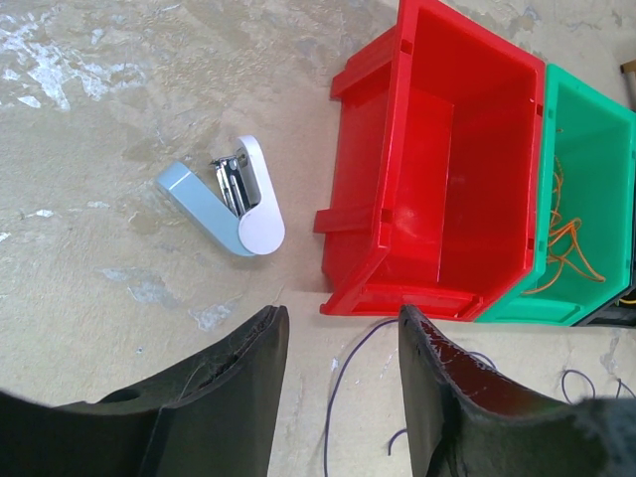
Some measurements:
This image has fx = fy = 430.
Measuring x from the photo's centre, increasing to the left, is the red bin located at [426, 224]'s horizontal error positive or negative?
negative

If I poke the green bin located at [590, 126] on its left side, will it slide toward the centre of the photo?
no

